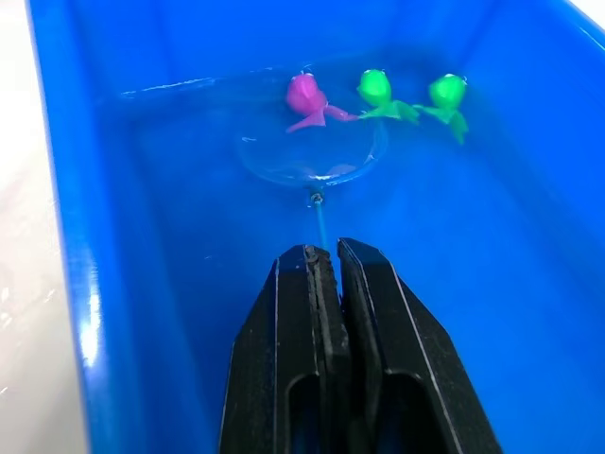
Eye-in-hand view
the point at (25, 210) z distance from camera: 154mm.
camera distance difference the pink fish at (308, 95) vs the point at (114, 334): 99mm.
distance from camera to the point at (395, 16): 189mm.
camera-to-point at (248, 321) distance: 64mm.
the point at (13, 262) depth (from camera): 143mm.
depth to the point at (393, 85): 201mm.
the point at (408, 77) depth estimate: 203mm.
